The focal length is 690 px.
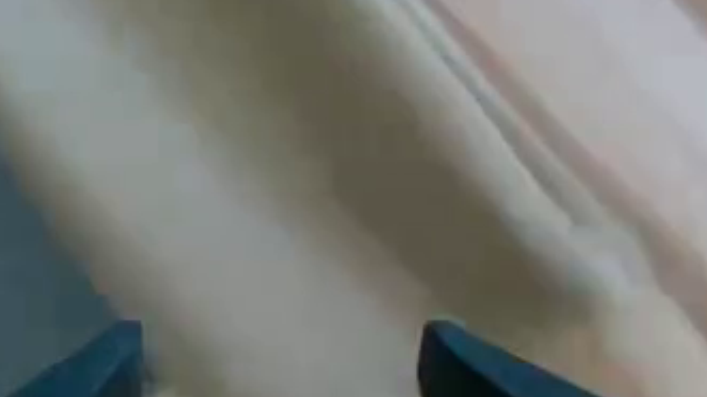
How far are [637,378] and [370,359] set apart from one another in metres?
0.07

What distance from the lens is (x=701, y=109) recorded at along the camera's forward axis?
0.600ft

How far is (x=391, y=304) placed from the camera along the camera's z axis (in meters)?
0.19

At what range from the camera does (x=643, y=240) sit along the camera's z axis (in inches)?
7.26

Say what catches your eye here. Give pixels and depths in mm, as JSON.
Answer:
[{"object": "napkin", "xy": [291, 280], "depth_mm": 189}]

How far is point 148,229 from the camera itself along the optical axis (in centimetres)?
18.7

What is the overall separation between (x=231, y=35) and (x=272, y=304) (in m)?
0.07

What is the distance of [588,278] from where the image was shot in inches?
7.31

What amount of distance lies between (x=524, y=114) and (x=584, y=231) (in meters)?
0.03

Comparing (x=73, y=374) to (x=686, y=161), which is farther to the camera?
(x=686, y=161)

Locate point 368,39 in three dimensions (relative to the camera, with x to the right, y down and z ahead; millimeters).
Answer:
(3, -40, 182)

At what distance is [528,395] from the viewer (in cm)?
8.2

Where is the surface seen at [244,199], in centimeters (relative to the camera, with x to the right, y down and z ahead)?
(-3.0, 0.0, 18.6)

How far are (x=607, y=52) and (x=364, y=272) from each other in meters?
0.08

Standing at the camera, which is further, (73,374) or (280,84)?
(280,84)

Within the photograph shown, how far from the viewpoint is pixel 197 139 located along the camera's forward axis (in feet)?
0.60

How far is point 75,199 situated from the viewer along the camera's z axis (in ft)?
0.60
